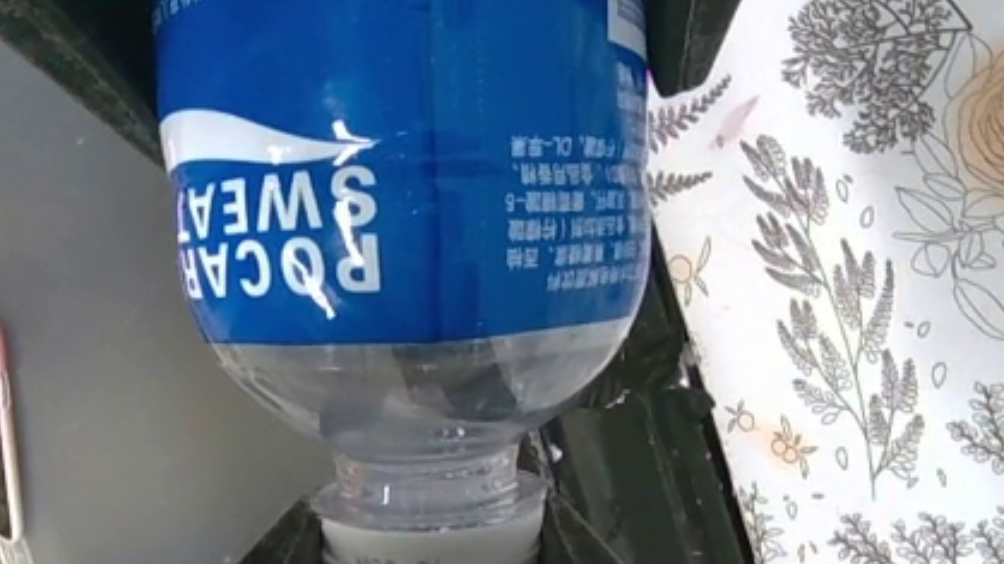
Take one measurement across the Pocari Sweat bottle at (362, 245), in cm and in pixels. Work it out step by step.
True span ~ 5.5 cm
Edge pixels: (177, 251), (650, 236)
Span in the image = sqrt((650 - 177)**2 + (251 - 236)**2) = 473 px
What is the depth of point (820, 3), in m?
0.257
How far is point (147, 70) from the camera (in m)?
0.110
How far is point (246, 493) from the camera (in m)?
0.467
